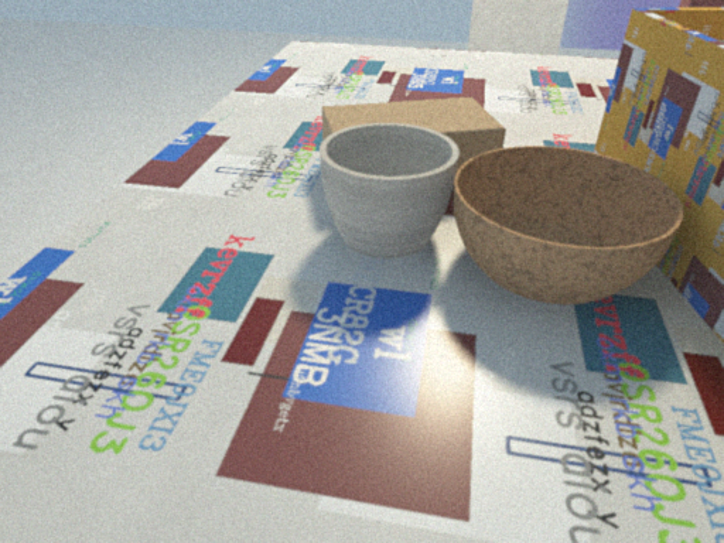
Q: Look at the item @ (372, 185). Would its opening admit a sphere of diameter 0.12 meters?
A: no
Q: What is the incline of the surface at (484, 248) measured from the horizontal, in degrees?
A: 78
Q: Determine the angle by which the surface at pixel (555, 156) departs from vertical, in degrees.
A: 3
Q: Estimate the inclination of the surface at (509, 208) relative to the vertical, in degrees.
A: 34
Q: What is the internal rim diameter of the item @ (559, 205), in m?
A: 0.11
